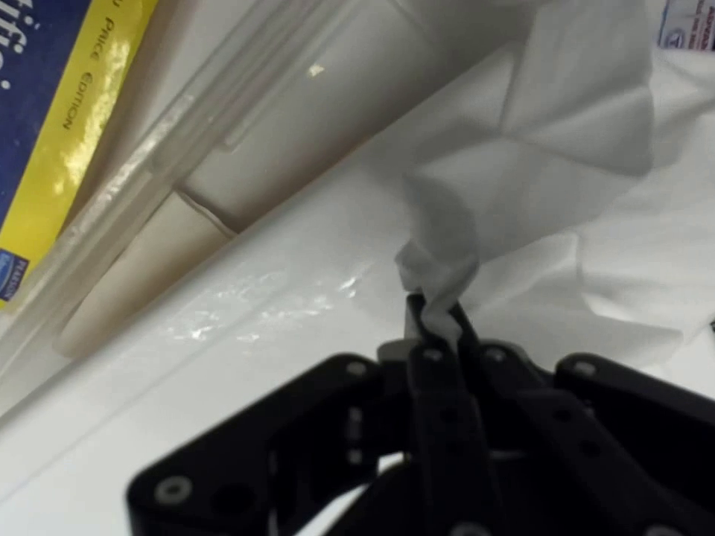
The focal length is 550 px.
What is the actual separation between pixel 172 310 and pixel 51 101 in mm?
117

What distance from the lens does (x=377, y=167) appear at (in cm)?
18.8

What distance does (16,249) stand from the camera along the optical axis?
0.825 feet

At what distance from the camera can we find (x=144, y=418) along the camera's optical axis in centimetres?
21.1

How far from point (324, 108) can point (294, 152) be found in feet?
0.093

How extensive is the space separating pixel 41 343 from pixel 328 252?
20.9cm

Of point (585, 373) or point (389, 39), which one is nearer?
point (585, 373)

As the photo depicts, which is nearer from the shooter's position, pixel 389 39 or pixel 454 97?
pixel 454 97

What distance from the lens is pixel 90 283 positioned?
0.296 metres

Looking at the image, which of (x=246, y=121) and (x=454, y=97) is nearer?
(x=454, y=97)

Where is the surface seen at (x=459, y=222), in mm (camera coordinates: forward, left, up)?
(166, -30, 14)

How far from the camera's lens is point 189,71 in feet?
0.886

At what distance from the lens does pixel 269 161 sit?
0.297 metres

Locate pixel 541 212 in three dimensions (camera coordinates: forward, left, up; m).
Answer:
(0.167, -0.055, 0.017)

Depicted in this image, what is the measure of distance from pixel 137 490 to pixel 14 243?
0.707ft

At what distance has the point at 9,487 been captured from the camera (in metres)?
0.208

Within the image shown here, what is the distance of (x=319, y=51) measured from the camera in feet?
0.926
